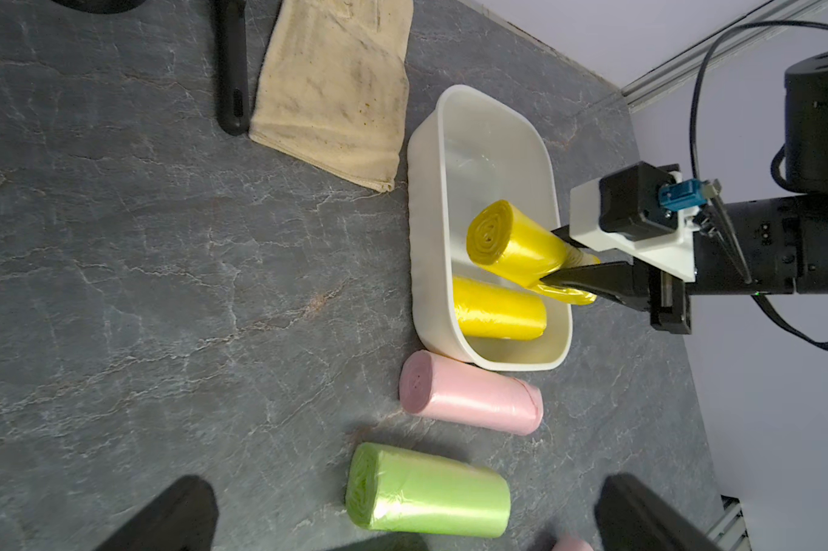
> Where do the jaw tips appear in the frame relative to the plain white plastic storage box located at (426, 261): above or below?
below
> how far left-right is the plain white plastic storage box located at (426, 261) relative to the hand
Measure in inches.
right: 0.9
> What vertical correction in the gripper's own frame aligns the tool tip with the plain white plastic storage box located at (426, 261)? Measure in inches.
down: 2.5
